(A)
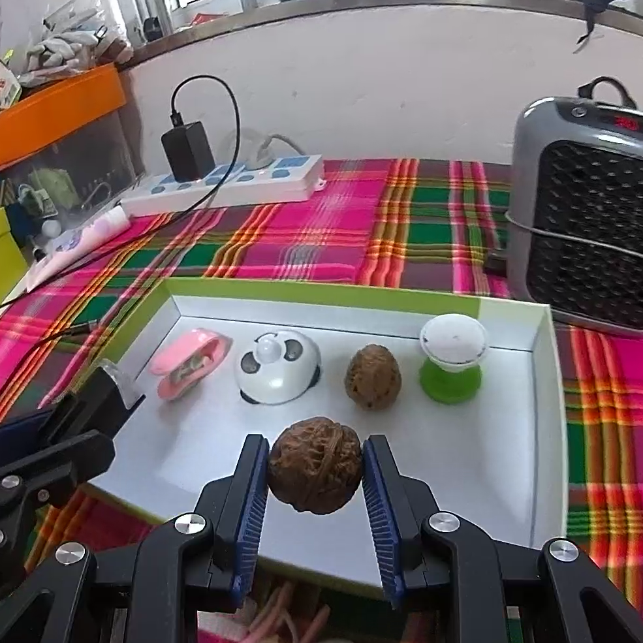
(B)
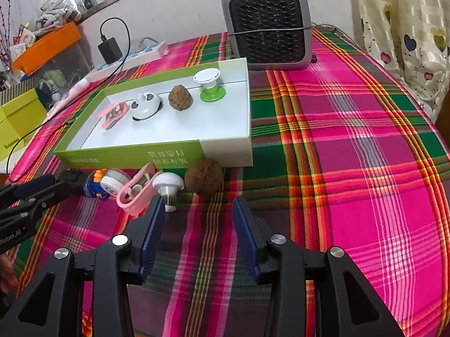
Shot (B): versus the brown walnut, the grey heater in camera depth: farther
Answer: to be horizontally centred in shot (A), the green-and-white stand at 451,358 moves left.
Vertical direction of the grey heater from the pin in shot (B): up
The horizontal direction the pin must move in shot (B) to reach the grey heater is right.
